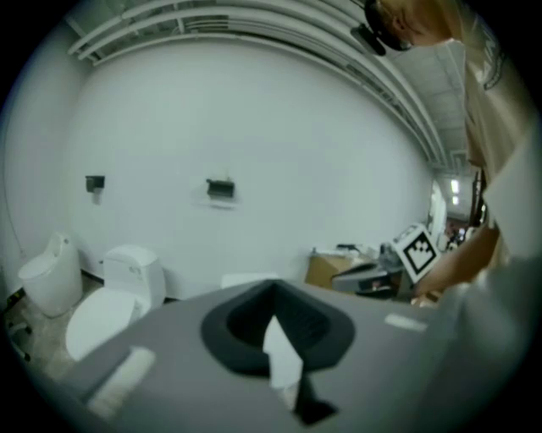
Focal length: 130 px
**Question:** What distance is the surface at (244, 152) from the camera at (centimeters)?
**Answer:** Somewhere near 81 cm.

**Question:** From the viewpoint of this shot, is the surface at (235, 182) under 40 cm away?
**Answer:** no

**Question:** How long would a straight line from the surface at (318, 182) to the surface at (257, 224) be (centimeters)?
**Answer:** It comes to 60 cm.

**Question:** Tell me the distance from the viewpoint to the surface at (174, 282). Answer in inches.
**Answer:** 33 in or so.

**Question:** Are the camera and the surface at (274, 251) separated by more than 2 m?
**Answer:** no

